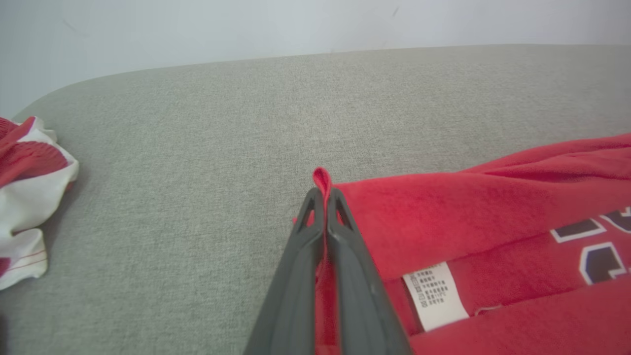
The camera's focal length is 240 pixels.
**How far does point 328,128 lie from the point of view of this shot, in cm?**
19.3

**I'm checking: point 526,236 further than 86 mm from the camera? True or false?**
true

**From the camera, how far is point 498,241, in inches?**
4.9

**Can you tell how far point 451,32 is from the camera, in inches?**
18.7

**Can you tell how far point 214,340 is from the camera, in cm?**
11.0

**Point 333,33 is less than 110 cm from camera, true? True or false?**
true

